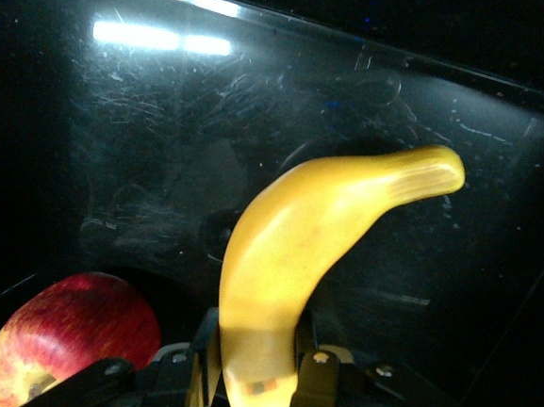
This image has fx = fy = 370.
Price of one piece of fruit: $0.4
Please identify which of the banana at (x=298, y=248) and the spot at (x=81, y=295) is nearest the camera. Answer in a sentence.
=> Of the two, the banana at (x=298, y=248) and the spot at (x=81, y=295), the one nearest the camera is the banana at (x=298, y=248).
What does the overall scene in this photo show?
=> A yellow banana, possibly artificial, sits between the dark jaws of a gripper. A red apple is partly in view at the lower left. Behind them is a shiny, scratched black surface with a bright light reflected near the top.
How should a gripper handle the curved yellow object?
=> Hold it gently but securely across its narrow width so it doesn't slip or twist.
distance the point at (x=166, y=41) and the banana at (x=298, y=248)
Reply in plain English.
=> Straight-line distance, the point at (x=166, y=41) to the banana at (x=298, y=248): 11.3 centimetres.
What's the depth of the point at (x=166, y=41) in this frame? Answer in a sentence.
=> Seen from the camera, the point at (x=166, y=41) lies at a depth of 16.7 centimetres.
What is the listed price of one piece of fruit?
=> $0.4
how far away is the spot at (x=27, y=8) from the camera in this shot
Answer in a sentence.
=> The spot at (x=27, y=8) lies at roughly 17.5 centimetres from the camera.
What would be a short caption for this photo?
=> Fruit and gripper on black surface
